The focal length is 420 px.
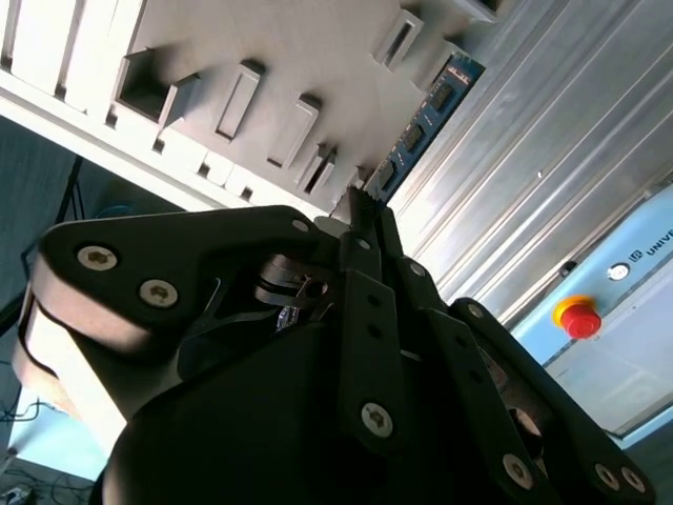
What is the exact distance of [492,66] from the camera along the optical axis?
29.4cm

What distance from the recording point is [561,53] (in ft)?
0.95

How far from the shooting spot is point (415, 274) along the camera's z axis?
0.423ft

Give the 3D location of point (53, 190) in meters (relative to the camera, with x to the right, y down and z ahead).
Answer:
(-0.866, -0.179, 1.267)

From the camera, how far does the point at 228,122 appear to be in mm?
307

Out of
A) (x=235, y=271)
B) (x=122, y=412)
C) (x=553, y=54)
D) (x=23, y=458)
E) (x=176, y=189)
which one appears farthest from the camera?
(x=23, y=458)

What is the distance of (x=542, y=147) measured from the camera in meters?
0.33

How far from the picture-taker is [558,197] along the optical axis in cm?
34.6

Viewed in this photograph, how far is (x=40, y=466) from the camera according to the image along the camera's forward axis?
1.91 m

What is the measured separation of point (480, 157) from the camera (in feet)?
1.08

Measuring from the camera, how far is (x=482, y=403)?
8.0 cm

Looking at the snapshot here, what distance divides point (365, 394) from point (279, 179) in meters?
0.28

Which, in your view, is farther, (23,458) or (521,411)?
(23,458)

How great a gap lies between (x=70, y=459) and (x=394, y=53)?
2.20 metres

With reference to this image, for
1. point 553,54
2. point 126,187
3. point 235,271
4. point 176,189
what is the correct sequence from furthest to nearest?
point 126,187 → point 176,189 → point 553,54 → point 235,271

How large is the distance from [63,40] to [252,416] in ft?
1.12

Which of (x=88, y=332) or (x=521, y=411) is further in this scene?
(x=521, y=411)

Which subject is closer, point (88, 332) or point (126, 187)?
point (88, 332)

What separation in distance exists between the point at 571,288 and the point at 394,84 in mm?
223

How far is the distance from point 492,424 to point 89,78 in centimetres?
35.4

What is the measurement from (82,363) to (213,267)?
32 millimetres

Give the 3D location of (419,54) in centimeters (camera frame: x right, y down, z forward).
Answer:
(5.8, -13.5, 28.7)

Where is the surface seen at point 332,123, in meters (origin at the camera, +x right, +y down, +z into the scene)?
(-0.002, -0.095, 0.314)
